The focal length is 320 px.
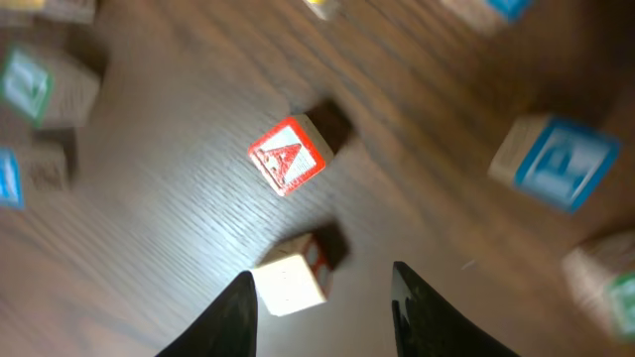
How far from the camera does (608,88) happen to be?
5.80 inches

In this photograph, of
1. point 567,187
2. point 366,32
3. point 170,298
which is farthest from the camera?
point 170,298

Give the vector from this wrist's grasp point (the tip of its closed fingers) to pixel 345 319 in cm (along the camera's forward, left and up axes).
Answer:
(10.4, -2.0, -5.4)

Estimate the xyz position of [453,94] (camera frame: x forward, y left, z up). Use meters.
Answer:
(0.160, -0.070, 0.041)

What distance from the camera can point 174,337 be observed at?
228 millimetres

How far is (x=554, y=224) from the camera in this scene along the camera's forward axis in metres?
0.164

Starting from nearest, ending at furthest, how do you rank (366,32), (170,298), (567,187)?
(567,187) → (366,32) → (170,298)

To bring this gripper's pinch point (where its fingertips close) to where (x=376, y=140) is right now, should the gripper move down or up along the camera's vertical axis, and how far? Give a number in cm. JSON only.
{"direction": "up", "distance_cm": 5.4}

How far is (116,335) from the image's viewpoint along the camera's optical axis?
0.238 metres

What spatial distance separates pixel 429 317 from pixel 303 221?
12.9 centimetres

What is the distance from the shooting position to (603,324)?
17.0 centimetres

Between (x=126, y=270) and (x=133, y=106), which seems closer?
(x=133, y=106)

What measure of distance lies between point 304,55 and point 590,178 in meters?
0.140

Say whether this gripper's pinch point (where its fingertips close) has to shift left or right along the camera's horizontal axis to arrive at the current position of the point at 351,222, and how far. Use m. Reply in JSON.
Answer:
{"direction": "right", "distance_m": 0.022}

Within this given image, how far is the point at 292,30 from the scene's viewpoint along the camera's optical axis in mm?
168

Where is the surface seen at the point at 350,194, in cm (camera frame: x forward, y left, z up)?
(18.1, -2.0, -1.0)

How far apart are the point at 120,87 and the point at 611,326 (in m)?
0.307

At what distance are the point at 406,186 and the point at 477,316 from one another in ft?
0.284

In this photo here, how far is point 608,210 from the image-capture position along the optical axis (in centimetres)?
15.8

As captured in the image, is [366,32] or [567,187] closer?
[567,187]

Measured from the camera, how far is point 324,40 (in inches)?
6.53

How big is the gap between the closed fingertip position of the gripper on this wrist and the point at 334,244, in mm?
95

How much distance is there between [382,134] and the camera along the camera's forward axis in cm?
17.1

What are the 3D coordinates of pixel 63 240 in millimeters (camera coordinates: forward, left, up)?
(228, 179, -46)

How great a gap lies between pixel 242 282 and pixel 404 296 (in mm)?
42

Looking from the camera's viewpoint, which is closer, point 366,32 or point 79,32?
point 366,32

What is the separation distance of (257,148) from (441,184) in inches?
3.84
